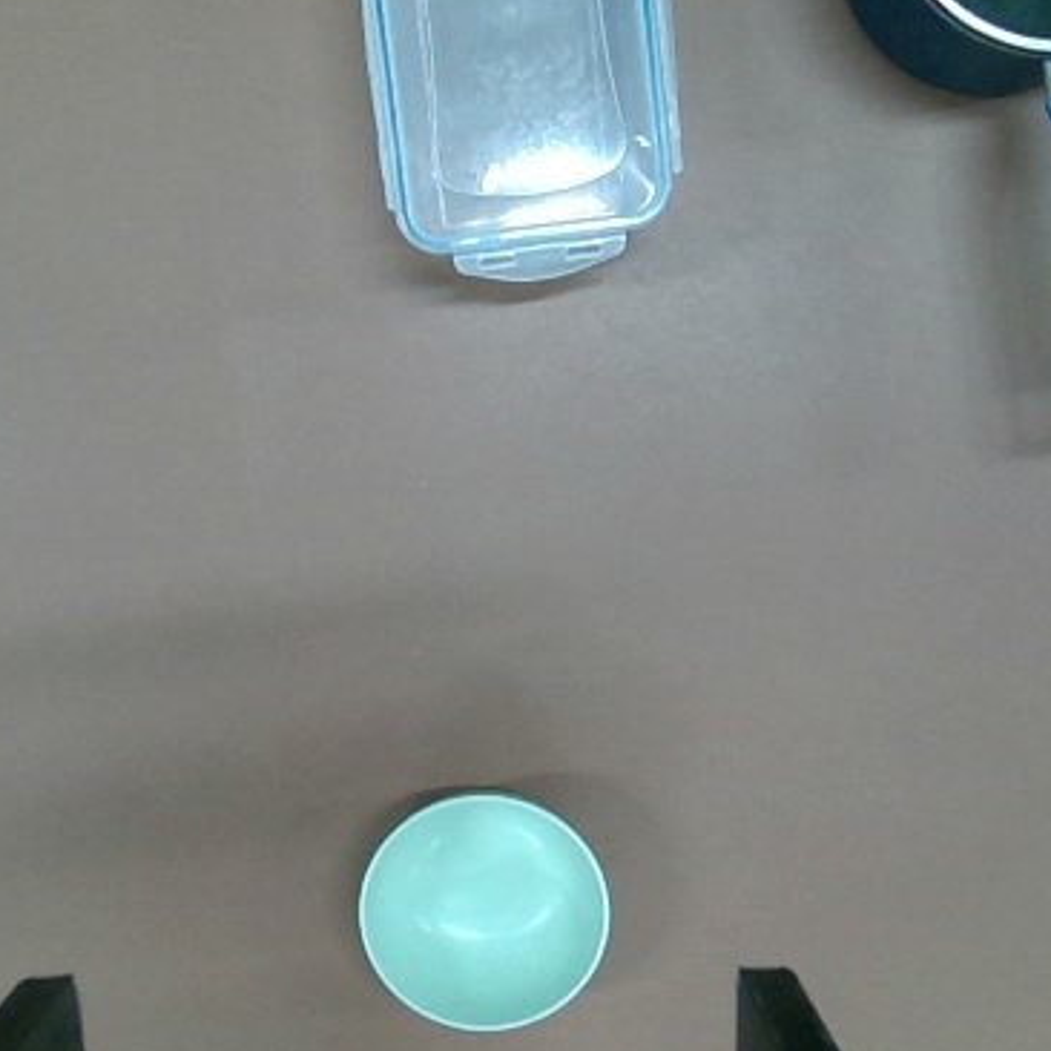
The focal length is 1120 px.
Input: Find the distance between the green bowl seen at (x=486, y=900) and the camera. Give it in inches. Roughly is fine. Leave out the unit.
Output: 25
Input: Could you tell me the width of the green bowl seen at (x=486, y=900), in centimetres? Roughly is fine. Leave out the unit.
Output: 14
